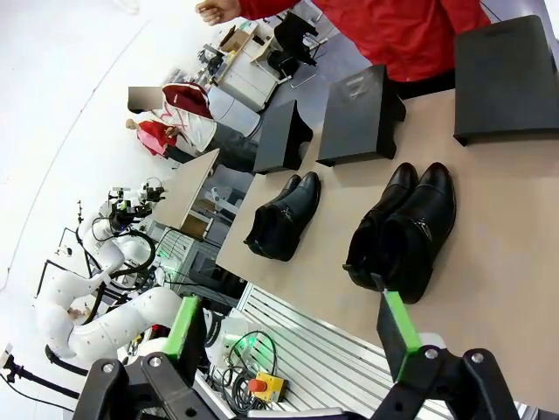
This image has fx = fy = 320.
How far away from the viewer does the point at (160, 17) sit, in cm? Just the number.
439.2

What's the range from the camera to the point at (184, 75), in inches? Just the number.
187.1

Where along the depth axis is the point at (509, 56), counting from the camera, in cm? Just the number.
40.7

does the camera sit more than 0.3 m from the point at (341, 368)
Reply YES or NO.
YES

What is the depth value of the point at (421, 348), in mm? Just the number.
100

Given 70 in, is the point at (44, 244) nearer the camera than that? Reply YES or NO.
NO

